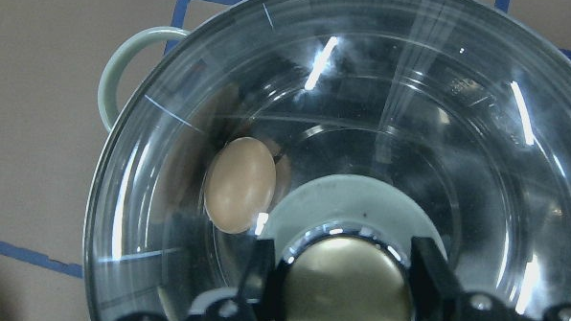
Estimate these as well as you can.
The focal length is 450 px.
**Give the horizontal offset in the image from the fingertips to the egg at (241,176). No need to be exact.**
Left: 52 millimeters

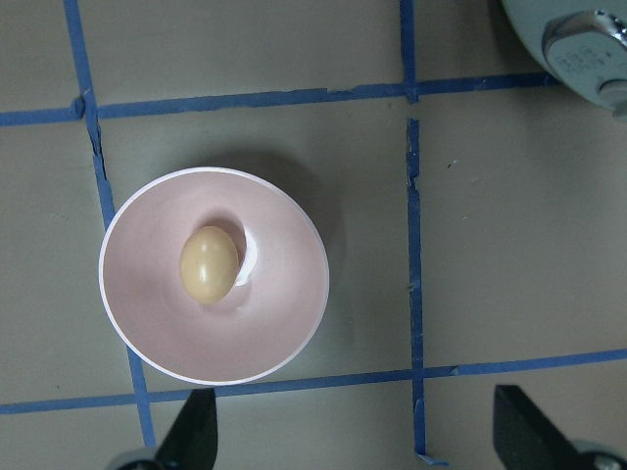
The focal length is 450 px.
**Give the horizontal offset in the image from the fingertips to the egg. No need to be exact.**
Left: 89 millimeters

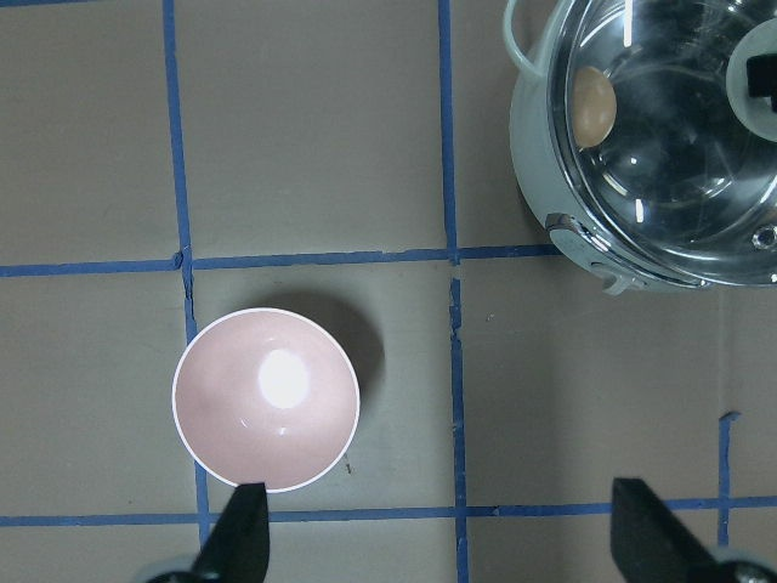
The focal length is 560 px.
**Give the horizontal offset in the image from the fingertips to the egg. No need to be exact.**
Right: 135 millimeters

